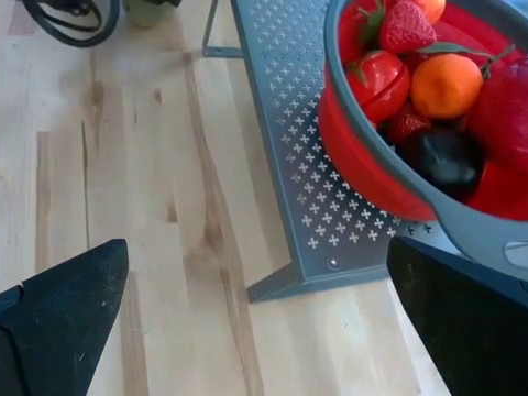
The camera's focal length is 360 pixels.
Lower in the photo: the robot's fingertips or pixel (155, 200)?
The robot's fingertips.
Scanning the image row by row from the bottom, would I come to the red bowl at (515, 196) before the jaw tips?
No.
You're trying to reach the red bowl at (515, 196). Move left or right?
Right.
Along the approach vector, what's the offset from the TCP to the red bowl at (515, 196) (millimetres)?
110 millimeters.
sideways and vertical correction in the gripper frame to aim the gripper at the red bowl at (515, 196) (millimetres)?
164 millimeters to the right, 22 millimeters down.
